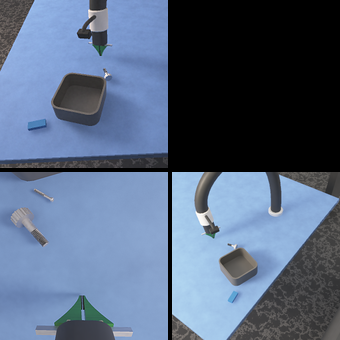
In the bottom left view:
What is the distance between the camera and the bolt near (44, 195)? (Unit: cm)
Roughly 13.7 centimeters
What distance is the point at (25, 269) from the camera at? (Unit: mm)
Roughly 168 millimeters
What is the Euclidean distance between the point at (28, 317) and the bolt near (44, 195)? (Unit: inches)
Roughly 8.4 inches
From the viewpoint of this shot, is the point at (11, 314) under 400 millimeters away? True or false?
True
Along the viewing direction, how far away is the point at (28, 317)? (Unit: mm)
Roughly 188 millimeters
